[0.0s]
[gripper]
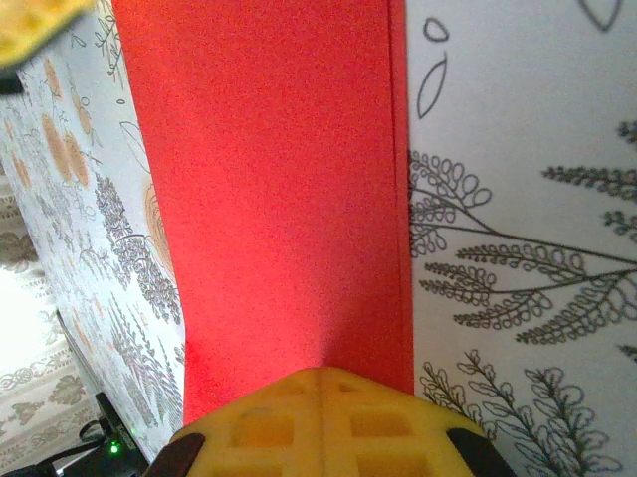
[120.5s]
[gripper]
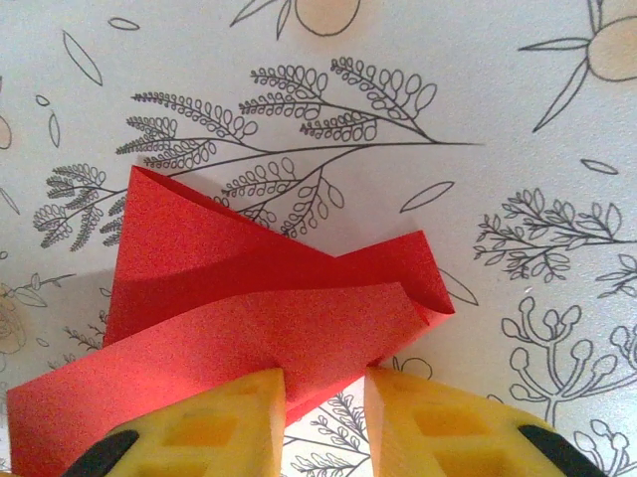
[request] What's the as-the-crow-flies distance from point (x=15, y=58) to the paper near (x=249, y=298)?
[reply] 7.7 cm
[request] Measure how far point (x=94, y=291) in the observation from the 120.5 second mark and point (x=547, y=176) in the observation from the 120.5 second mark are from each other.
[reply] 11.3 cm
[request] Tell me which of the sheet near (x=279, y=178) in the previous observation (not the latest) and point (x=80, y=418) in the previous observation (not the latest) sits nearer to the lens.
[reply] the sheet near (x=279, y=178) in the previous observation (not the latest)
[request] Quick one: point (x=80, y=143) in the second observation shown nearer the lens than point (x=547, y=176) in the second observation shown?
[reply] no
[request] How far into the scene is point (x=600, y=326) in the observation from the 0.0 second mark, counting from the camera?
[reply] 4.6 cm
